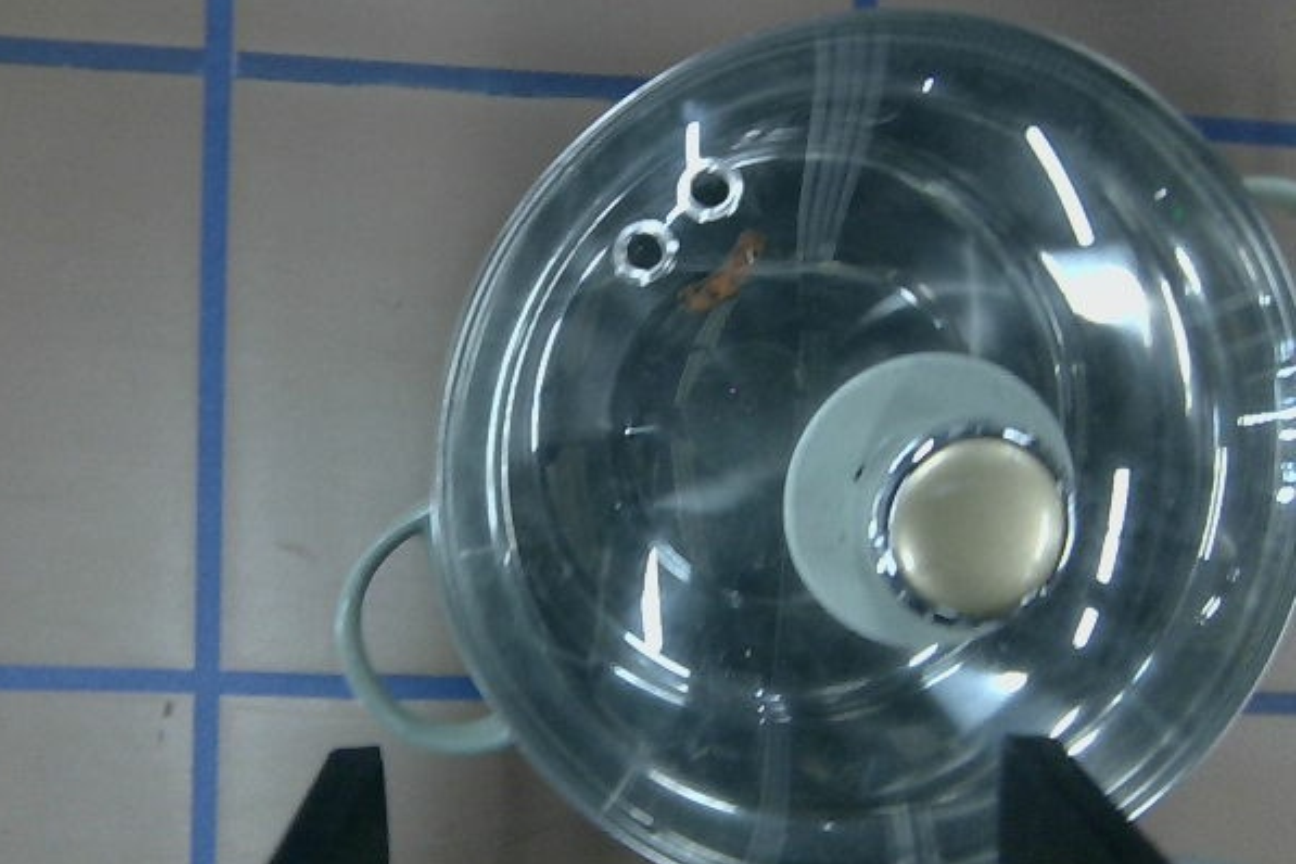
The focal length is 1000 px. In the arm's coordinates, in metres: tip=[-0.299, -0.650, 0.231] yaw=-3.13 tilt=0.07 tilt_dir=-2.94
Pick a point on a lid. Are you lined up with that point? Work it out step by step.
Lid: at (869, 452)
Spot straight below the gripper: (607, 518)
Error right in the image ≈ 0.053 m
Error up in the image ≈ 0.039 m
Image right, in the arm's axes = (cos(yaw), sin(yaw)) = (cos(-3.13), sin(-3.13)) = (-1.000, -0.012)
Image up, in the arm's axes = (-sin(yaw), cos(yaw)) = (0.012, -1.000)
Move = error right × image right + error up × image up = 0.053 × (-1.000, -0.012) + 0.039 × (0.012, -1.000) = (-0.053, -0.040) m
Target = tip + move = (-0.299, -0.650) + (-0.053, -0.040) = (-0.352, -0.690) m
Distance to move = √((-0.053)² + (-0.040)²) = 0.066 m
Lined up (within 0.02 m)? 0.066 ≥ 0.02, so no
